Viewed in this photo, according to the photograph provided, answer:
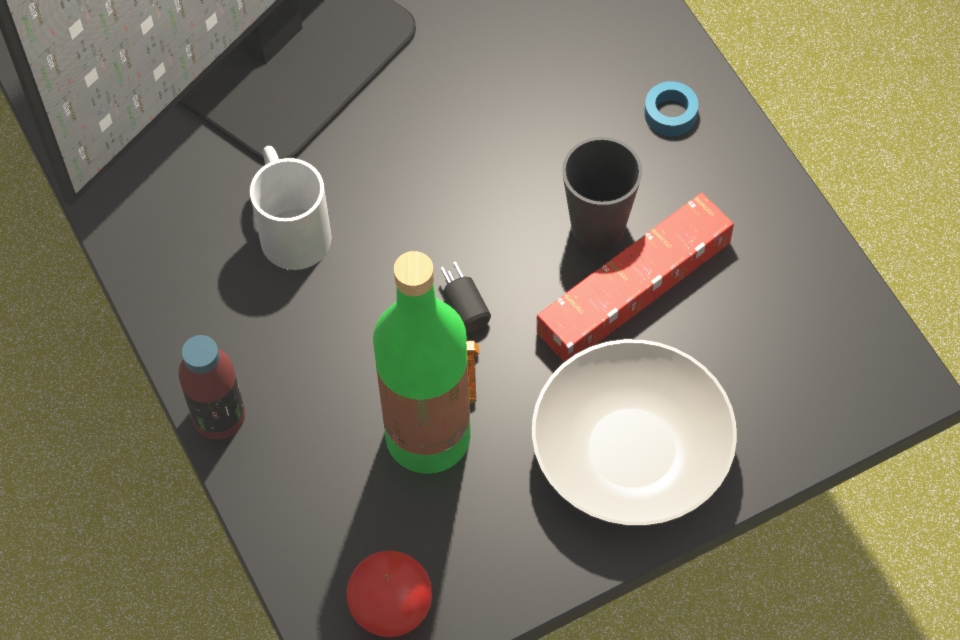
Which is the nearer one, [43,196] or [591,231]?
[591,231]

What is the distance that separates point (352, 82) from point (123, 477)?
27.71 inches

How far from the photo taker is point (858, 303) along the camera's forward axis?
1.887 meters

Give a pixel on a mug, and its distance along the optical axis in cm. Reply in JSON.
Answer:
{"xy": [290, 199], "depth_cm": 192.2}

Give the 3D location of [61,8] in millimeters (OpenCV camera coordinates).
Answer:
(-336, -250, 1651)

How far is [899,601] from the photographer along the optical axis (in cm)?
238.5

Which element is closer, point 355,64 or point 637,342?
point 637,342

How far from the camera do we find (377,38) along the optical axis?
79.64 inches

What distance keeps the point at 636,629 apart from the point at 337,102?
0.757 m

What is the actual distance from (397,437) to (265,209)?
11.04 inches

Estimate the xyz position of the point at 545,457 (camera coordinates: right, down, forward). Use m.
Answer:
(0.057, 0.119, 1.785)

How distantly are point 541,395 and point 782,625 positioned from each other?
0.704 metres

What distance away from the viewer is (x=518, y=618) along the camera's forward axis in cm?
174.9

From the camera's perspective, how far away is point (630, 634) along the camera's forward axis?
2.371 m

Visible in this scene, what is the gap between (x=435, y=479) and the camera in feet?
5.940

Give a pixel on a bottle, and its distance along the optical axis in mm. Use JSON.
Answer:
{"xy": [422, 372], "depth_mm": 1645}

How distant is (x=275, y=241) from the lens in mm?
1872

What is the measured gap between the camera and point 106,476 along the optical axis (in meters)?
2.474

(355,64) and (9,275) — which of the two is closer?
(355,64)
